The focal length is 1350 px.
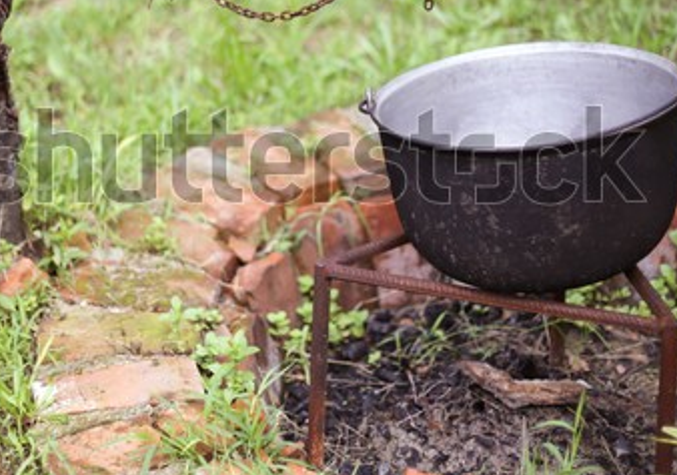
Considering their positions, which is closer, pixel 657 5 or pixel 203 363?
pixel 203 363

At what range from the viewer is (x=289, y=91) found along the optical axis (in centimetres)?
425

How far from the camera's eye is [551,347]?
11.5ft

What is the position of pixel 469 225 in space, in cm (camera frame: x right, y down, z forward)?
(28, -3, 285)

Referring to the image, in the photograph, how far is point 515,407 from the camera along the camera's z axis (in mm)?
3345

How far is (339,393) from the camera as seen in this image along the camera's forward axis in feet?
11.5

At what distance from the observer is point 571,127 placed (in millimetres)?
3270

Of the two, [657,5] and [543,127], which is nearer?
[543,127]

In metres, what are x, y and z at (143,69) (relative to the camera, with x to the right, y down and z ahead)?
(-0.65, -0.56, 4.45)

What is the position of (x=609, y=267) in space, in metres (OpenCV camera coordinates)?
(0.58, 0.06, 2.90)

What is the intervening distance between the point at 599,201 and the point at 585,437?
752 mm

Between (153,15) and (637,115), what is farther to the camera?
(153,15)

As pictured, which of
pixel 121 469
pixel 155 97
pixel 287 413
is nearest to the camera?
pixel 121 469

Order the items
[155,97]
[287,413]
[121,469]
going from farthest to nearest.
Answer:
[155,97]
[287,413]
[121,469]

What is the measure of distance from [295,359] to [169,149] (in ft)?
2.82

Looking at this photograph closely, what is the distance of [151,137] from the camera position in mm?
4057

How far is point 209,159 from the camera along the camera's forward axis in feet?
12.8

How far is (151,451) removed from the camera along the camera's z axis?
287 cm

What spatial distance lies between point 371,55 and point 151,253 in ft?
4.01

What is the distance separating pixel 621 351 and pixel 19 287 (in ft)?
5.18

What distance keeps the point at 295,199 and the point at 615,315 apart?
4.00ft

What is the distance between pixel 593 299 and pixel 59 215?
4.89ft

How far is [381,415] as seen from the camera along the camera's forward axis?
134 inches
